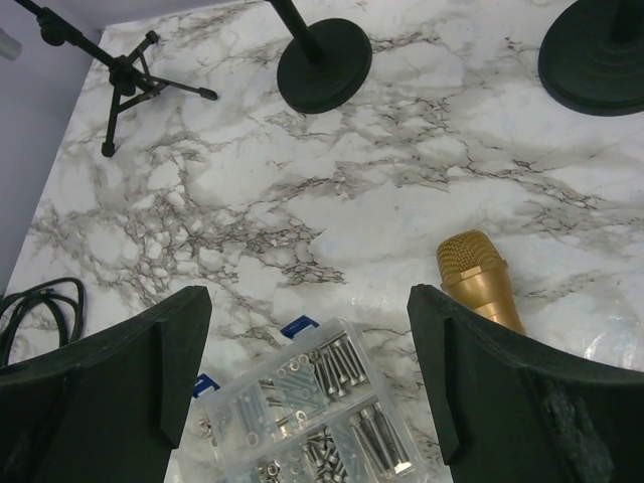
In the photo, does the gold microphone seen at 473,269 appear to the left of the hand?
Nope
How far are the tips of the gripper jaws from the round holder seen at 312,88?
32.6 cm
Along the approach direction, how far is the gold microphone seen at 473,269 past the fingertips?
8.0 cm
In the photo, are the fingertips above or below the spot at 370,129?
Below
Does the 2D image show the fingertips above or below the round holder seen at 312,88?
Below
